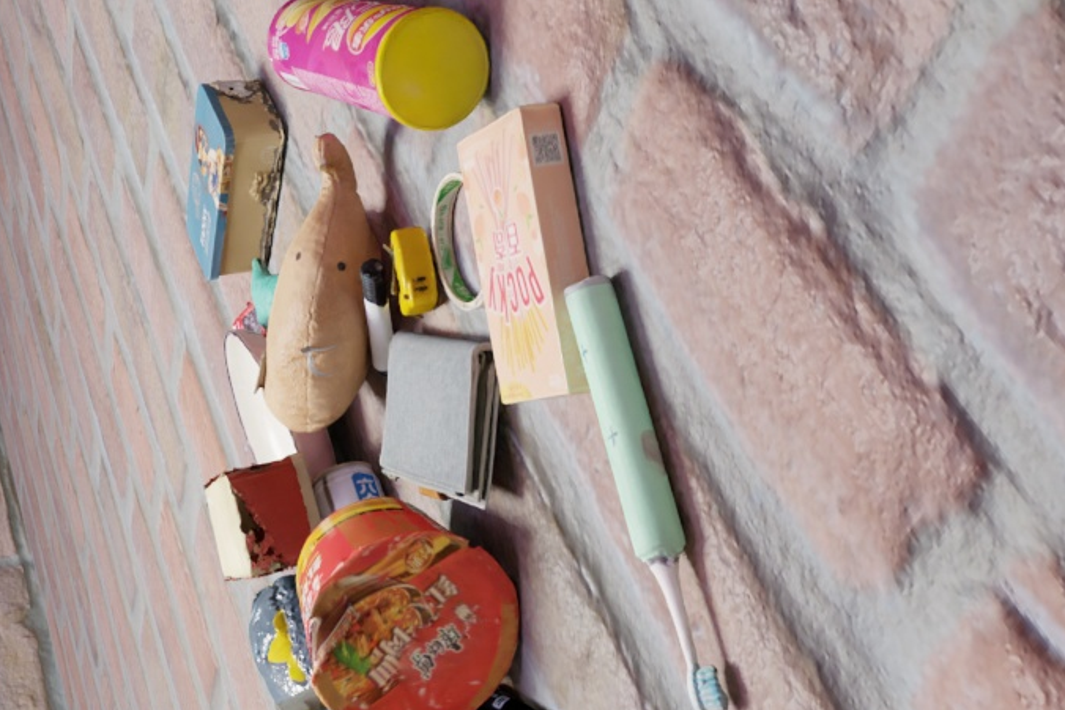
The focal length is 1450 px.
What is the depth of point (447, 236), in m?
0.881
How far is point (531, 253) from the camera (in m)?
0.790
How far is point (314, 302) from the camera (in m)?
0.985
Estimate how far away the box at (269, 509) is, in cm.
113.1
